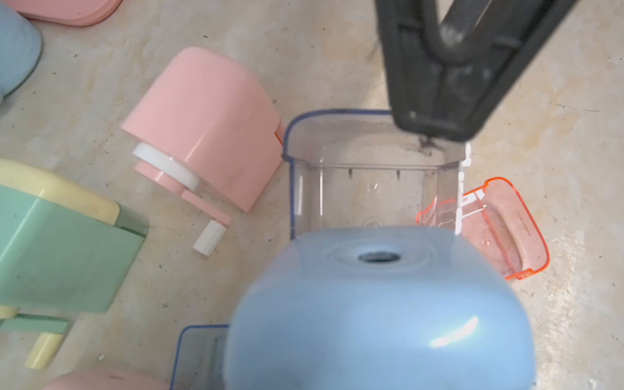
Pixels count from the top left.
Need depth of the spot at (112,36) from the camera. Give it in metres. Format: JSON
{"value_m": 0.337}

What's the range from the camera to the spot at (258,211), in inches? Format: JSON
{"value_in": 9.2}

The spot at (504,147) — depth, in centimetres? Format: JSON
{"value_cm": 21.3}

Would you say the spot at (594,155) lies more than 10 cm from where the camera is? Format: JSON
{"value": true}

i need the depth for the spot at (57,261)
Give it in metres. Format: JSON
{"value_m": 0.193}

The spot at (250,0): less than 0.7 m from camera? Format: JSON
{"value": true}

